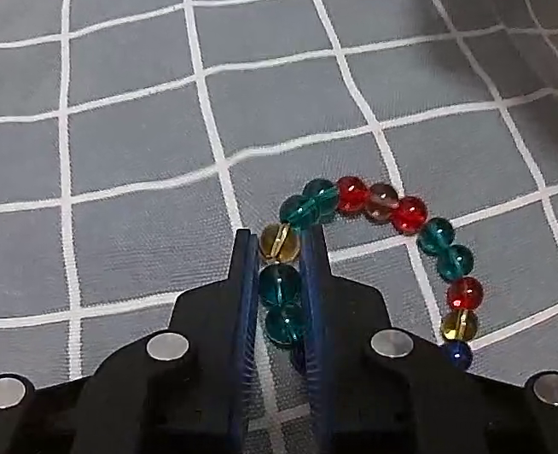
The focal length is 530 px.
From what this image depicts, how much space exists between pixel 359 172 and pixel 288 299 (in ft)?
0.166

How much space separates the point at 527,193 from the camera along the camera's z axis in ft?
0.519

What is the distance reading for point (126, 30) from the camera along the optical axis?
0.183 meters

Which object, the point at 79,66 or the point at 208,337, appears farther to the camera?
the point at 79,66

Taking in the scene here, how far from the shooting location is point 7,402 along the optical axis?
6.7cm

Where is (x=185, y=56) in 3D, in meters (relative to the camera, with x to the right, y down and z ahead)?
(-0.034, -0.060, 0.178)

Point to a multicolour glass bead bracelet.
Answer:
(396, 215)

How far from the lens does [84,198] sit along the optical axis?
0.502 feet

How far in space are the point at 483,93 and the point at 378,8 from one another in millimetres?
54

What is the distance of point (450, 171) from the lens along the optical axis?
0.524ft

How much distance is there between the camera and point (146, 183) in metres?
0.156

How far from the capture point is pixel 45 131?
0.164m

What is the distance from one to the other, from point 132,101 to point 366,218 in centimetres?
8.7

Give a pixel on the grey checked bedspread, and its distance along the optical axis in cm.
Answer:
(127,91), 17.2 cm

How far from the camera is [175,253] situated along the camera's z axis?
14.6 cm

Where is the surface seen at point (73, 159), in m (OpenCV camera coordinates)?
(-0.066, -0.020, 0.160)

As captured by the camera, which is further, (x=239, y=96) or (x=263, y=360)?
(x=239, y=96)

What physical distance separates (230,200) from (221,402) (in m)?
0.086

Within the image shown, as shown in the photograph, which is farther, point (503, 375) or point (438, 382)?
point (503, 375)
